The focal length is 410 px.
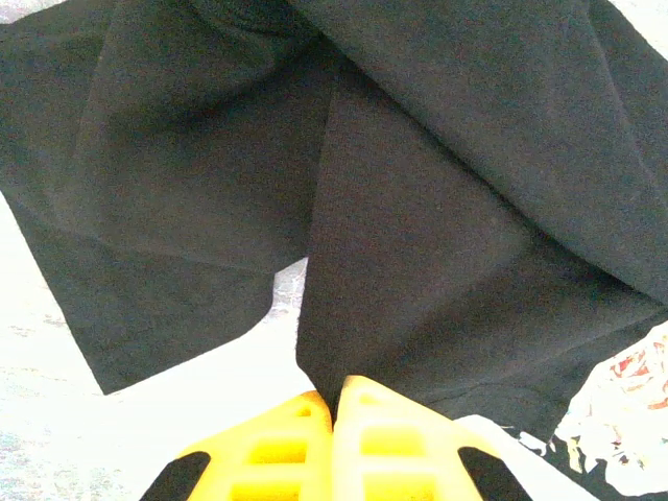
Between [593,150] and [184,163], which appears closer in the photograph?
[184,163]

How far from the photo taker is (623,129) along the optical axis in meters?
0.209

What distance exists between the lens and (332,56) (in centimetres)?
18.7

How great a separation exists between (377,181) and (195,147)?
0.083 m

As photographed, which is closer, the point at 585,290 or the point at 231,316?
the point at 231,316

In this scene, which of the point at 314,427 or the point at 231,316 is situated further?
the point at 231,316

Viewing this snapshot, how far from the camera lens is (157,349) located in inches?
7.50

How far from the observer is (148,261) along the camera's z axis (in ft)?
0.608

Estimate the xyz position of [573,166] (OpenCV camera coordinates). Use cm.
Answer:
(12.2, -4.2, 20.2)

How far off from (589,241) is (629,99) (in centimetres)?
8.1

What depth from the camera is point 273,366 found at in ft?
0.653

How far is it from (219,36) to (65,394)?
17.4cm

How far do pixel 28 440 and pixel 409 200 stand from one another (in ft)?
0.683

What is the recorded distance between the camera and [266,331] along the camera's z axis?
0.644 ft

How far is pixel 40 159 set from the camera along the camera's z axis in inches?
6.82

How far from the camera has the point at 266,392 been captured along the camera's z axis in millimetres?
200

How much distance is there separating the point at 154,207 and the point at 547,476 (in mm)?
256

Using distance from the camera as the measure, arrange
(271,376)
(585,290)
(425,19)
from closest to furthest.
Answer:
(425,19) → (271,376) → (585,290)

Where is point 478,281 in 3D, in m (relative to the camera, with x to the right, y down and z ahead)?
(0.076, 0.015, 0.207)

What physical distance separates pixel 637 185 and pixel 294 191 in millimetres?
178

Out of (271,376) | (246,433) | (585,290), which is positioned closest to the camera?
(246,433)

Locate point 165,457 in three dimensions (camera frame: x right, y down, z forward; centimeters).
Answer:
(-7.9, 10.0, 19.7)

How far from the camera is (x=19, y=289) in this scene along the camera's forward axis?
7.05 inches
